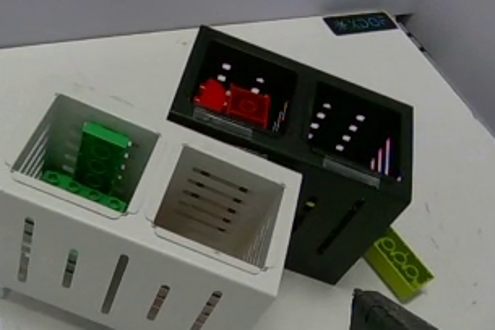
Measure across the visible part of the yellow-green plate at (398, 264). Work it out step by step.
Actual size ≈ 4.0 cm
Edges: (381, 281), (413, 253)
Size in pixels = √((413 - 381)² + (281 - 253)²) = 43 px
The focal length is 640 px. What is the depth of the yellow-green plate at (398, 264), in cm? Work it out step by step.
Distance from the camera = focal length · actual size / size in pixels = 640 · 4.0 / 43 = 59.5 cm
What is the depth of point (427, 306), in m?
0.584
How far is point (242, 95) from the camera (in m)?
0.509
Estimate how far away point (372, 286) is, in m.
0.579
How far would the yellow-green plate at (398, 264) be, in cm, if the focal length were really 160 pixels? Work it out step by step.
Distance from the camera = focal length · actual size / size in pixels = 160 · 4.0 / 43 = 14.9 cm
